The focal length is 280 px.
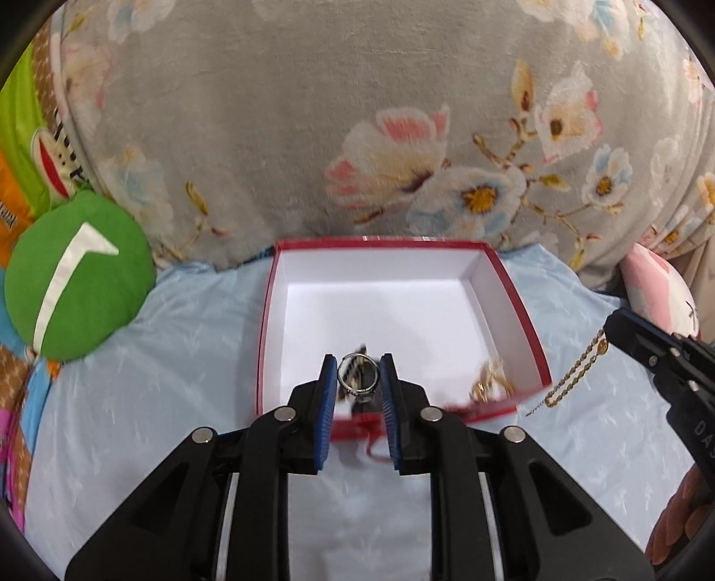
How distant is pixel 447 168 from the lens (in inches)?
15.03

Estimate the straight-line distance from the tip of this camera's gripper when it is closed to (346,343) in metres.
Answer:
0.250

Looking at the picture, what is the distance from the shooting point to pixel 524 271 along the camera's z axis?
490 mm

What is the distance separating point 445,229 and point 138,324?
1.955 ft

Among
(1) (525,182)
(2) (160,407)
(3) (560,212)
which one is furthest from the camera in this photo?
(3) (560,212)

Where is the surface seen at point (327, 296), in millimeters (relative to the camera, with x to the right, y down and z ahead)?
(-46, 9, 427)

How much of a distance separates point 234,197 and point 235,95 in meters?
0.169

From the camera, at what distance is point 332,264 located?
41.3 cm

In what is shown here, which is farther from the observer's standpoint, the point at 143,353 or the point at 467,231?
the point at 467,231

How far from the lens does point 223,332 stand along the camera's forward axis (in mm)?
385

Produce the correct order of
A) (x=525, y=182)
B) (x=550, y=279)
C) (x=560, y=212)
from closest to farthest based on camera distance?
(x=525, y=182) → (x=560, y=212) → (x=550, y=279)

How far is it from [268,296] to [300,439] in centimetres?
26.2

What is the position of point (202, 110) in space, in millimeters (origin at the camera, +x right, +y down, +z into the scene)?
(-210, -243, 268)

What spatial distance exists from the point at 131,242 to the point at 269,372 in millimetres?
402

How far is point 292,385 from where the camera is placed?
0.331 metres

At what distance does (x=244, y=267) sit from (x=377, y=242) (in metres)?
0.252

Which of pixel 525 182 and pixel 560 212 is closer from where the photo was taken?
pixel 525 182

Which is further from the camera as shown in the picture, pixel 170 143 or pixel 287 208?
pixel 287 208

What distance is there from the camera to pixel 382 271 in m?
0.435

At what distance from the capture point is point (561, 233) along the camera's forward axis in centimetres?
48.1

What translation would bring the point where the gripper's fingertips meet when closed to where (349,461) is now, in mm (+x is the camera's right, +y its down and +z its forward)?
(-9, 160, 139)

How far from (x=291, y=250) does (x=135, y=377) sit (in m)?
0.324

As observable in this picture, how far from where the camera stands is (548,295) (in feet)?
1.518

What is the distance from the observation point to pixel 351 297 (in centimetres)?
42.8

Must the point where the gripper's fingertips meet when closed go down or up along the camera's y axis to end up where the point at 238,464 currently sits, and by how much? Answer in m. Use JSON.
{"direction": "down", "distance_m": 0.017}

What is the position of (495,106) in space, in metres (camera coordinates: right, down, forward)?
(0.196, -0.261, 0.288)

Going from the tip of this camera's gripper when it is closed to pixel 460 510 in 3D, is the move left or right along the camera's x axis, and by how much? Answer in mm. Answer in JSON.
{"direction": "right", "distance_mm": 23}
